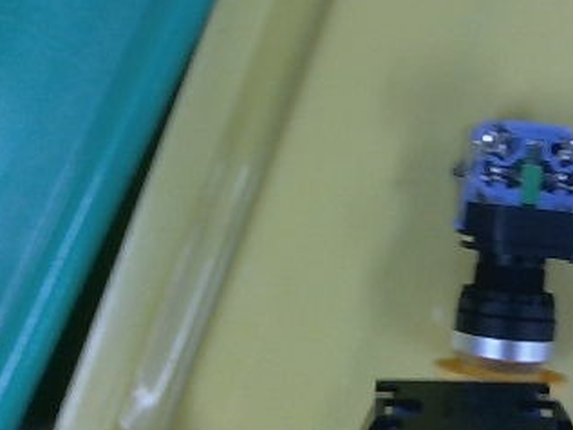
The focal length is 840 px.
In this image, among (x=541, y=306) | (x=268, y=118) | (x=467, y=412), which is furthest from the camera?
(x=268, y=118)

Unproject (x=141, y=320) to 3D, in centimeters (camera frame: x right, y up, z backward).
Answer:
(-3.8, -2.8, -23.0)

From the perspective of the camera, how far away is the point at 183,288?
23.8cm

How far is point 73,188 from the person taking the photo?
0.233m

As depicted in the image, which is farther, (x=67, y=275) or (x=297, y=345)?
(x=297, y=345)

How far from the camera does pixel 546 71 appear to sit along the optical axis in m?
0.247

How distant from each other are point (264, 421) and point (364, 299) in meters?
0.047

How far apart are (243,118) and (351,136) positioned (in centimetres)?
3.5

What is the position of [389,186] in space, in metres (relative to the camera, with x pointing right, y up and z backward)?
(0.031, 0.008, -0.252)

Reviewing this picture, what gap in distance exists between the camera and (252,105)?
236mm

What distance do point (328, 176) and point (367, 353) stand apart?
5.5cm

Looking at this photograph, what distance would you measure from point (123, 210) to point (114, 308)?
26 millimetres

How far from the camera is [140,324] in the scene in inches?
9.08

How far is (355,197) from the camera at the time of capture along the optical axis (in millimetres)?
252

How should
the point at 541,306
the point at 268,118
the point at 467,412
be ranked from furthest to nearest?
the point at 268,118, the point at 541,306, the point at 467,412

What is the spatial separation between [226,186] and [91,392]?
0.213 feet

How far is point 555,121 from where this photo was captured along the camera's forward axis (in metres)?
0.248

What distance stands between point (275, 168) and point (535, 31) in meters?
0.089

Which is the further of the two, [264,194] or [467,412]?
[264,194]

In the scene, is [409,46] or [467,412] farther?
[409,46]

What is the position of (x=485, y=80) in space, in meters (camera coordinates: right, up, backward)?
(0.060, 0.041, -0.248)

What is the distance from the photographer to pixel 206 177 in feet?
0.746

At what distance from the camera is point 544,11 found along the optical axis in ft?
0.806
